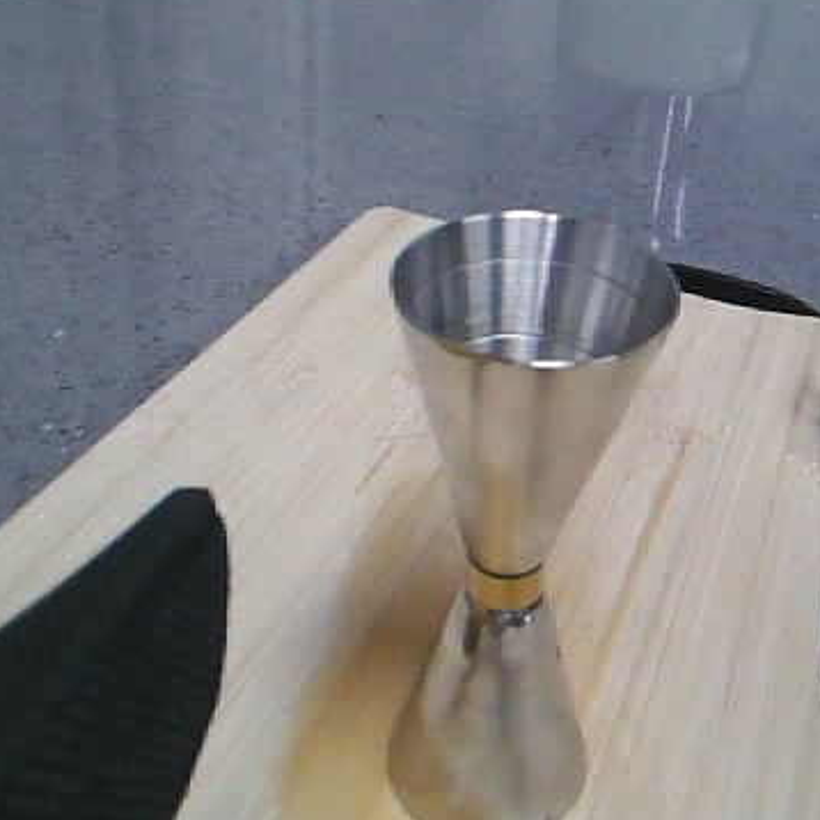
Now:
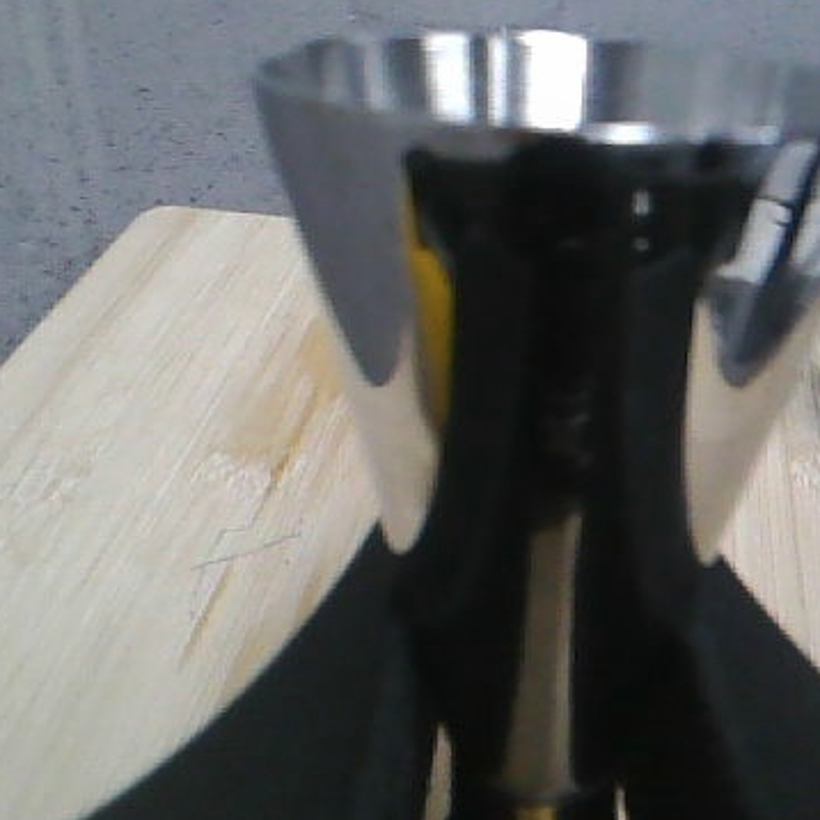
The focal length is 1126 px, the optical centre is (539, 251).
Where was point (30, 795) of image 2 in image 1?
[264, 537]
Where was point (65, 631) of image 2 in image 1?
[292, 457]
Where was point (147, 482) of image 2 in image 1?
[350, 383]
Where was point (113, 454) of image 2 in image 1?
[331, 363]
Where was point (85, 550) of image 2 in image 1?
[308, 416]
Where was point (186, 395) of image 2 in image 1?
[382, 335]
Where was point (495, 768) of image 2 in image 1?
on the gripper
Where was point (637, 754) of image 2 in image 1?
on the gripper
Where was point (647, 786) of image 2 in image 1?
on the gripper
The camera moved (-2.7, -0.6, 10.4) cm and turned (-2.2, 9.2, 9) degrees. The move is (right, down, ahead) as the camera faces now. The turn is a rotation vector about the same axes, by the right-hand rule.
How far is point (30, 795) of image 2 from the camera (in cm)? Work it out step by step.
In image 1: (264, 537)
Lens distortion: small
Without the rotation = (264, 537) rotated by (2.2, -9.2, -9) degrees = (115, 560)
Disparity in y = 560 - 795 = -235 px
Pixels from centre = 560 - 251 = 309 px
Depth = (focal length × move down - pixels from centre × move ahead) / disparity = (1126 × (-0.6) - 309 × 10.4) / (-235) = (-675.6 - 3213.6) / (-235) = -3889.2 / (-235) = 16.5 cm
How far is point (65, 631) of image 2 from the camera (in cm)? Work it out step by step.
In image 1: (292, 457)
Lens distortion: small
Without the rotation = (292, 457) rotated by (2.2, -9.2, -9) degrees = (131, 473)
Disparity in y = 473 - 631 = -158 px
Pixels from centre = 473 - 251 = 222 px
Depth = (focal length × move down - pixels from centre × move ahead) / disparity = (1126 × (-0.6) - 222 × 10.4) / (-158) = (-675.6 - 2308.8) / (-158) = -2984.4 / (-158) = 18.9 cm
